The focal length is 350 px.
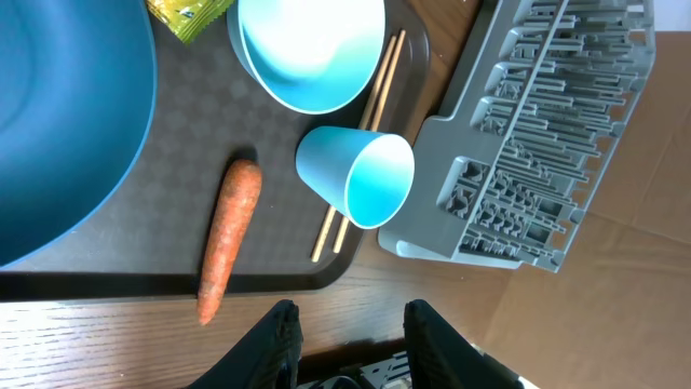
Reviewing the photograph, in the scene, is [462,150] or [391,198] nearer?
[391,198]

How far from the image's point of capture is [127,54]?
0.589ft

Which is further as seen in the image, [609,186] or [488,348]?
[488,348]

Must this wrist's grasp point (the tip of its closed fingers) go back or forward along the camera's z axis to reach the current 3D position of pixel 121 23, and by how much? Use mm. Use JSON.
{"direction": "forward", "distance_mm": 78}

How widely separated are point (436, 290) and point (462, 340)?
574 millimetres

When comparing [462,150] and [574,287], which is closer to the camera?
[462,150]

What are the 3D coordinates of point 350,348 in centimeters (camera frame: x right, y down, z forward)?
(0.3, 21.5, 49.1)

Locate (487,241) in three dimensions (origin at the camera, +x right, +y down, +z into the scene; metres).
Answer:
(0.257, 0.086, 0.645)

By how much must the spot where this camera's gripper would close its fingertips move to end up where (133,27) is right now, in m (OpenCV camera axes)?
(-0.106, -0.117, 0.078)

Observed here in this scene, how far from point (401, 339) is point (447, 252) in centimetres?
27.9

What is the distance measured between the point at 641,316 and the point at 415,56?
0.714 meters

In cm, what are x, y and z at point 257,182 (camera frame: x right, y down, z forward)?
(-6.9, -1.0, 26.8)

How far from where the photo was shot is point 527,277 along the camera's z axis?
83.8 cm

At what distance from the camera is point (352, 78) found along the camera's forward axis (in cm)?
28.0

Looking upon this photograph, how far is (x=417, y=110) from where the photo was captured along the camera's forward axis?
1.348ft

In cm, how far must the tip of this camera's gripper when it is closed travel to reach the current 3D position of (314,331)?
35.7

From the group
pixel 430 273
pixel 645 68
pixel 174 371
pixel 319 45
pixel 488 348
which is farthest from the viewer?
pixel 488 348

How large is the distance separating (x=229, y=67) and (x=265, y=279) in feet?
0.636

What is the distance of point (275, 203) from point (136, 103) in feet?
0.496

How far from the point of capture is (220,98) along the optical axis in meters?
0.253

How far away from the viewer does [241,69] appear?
0.841ft

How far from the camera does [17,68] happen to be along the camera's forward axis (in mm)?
176

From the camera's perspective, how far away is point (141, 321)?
0.275 meters

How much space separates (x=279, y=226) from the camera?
32.9 cm

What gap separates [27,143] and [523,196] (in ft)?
2.292

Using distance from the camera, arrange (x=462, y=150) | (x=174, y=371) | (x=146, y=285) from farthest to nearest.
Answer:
(x=462, y=150)
(x=174, y=371)
(x=146, y=285)

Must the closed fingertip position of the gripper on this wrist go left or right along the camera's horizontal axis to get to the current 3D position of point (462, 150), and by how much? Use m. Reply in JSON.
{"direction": "right", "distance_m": 0.127}
